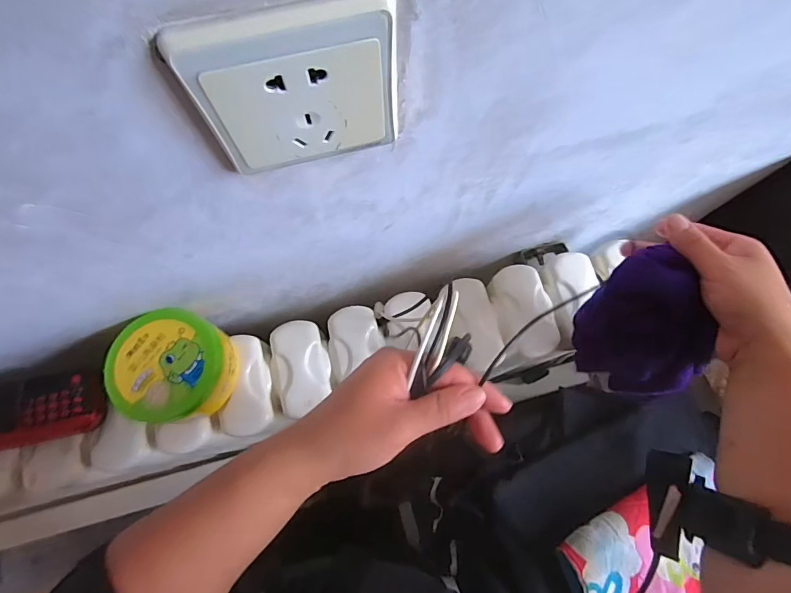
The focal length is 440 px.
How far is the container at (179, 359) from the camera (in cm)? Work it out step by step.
Endpoints: (102, 368), (239, 367)
Physical span ≈ 12.2 cm
Apparent span = √((239 − 102)² + (368 − 367)²) = 137 px
Depth = focal length × physical span / apparent span = 440 × 12.2 / 137 = 39.2 cm
